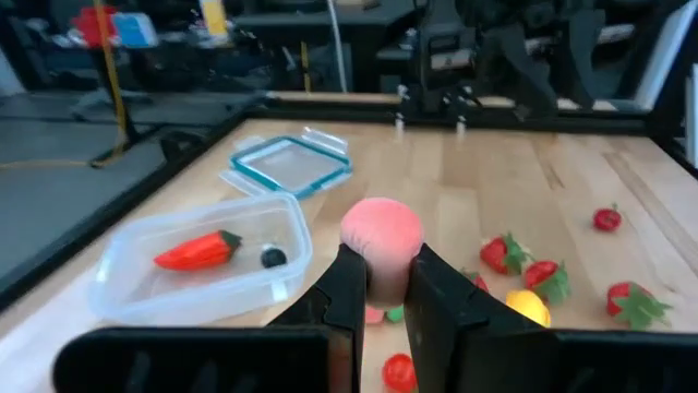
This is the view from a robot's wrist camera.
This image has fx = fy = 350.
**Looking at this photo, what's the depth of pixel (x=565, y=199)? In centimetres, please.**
43.2 centimetres

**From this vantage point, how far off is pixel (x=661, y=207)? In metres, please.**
0.409 metres

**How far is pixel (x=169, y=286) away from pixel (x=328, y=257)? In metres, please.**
0.156 metres

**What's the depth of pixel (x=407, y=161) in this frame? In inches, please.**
21.0 inches

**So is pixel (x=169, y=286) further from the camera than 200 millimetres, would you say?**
yep

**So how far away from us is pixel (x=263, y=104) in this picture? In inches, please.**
28.8 inches

